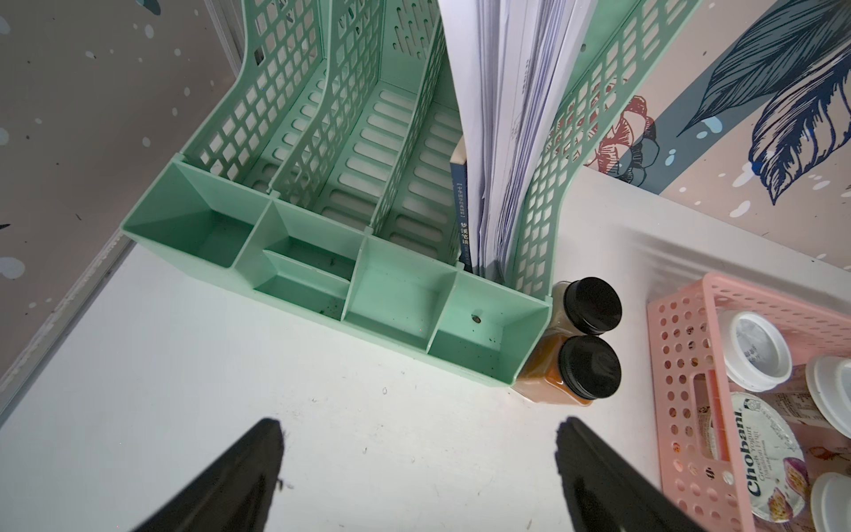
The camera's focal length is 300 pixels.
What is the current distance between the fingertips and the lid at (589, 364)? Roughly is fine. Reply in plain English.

The lid at (589, 364) sits 7 inches from the gripper's fingertips.

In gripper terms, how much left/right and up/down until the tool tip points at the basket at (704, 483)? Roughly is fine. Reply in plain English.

The lateral and vertical move bringing the gripper in line with the basket at (704, 483) is 10 inches to the right and 7 inches down.

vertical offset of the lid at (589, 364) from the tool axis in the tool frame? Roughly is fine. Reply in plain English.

The up/down move of the end effector in its own frame that lines it up with the lid at (589, 364) is 3 inches down.

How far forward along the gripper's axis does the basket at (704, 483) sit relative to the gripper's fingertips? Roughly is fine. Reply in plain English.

Counting only the direction the gripper points, the basket at (704, 483) is ahead of the jaw tips by 3 inches.

